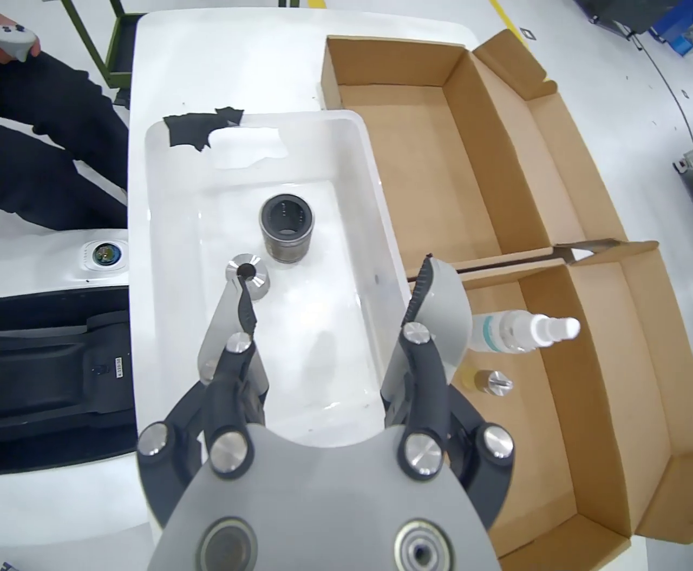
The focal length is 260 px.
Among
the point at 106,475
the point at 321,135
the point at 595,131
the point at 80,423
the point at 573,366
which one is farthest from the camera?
the point at 595,131

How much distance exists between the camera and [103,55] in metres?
0.961

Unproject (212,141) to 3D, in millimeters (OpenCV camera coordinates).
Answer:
(-119, -124, 241)

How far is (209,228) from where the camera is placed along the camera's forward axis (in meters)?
0.296

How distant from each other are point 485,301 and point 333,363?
0.210 m

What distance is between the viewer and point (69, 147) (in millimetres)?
487

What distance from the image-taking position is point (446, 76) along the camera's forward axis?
0.392 meters

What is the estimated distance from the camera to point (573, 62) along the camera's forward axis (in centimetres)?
160.2

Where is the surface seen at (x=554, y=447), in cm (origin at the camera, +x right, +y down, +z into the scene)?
(27.1, 22.1, 29.6)

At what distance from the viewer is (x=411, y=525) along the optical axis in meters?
0.046

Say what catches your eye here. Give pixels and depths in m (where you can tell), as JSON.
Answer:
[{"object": "silver cap", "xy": [259, 272], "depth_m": 0.245}, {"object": "black bearing", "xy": [285, 230]}, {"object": "clear bin", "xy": [362, 215]}]

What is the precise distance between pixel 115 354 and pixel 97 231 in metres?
0.258

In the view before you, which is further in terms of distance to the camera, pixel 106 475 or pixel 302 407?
pixel 106 475

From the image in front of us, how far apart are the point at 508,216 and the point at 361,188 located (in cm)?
21.6

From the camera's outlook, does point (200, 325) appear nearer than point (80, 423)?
Yes

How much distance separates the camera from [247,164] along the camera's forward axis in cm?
28.1

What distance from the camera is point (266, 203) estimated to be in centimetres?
24.4

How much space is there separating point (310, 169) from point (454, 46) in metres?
0.281
